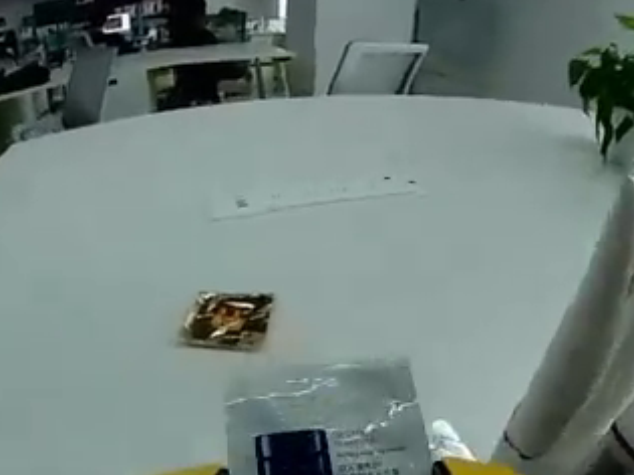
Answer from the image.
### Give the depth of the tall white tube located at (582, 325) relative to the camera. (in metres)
Approx. 0.139 metres.

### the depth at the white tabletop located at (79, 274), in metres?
Approx. 0.372 metres.

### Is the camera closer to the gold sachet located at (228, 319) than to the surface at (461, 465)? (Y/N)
N.

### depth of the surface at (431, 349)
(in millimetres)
Approx. 298 millimetres.

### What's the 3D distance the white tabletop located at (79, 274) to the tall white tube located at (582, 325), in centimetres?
Approx. 41.0 centimetres.

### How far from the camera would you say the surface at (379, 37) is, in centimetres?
Approx. 272.5 centimetres.

